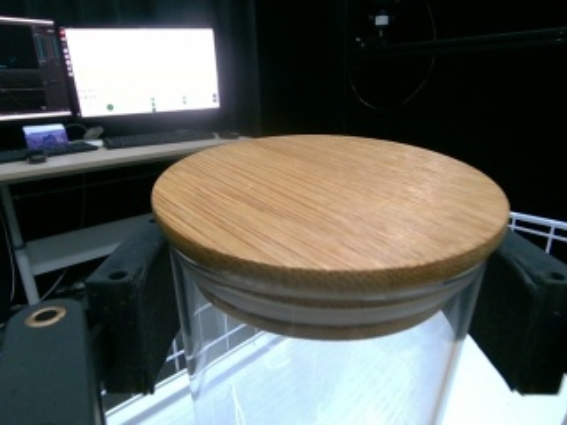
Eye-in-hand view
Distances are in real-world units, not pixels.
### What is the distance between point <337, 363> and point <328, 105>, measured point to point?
1.47 m

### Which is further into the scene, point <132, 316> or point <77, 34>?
point <77, 34>

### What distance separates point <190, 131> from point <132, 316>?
1.76 m

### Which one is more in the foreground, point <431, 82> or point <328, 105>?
point <431, 82>

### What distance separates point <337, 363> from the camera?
0.05 m

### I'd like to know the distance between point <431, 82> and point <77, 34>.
1.30 m

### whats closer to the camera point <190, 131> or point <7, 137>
point <7, 137>

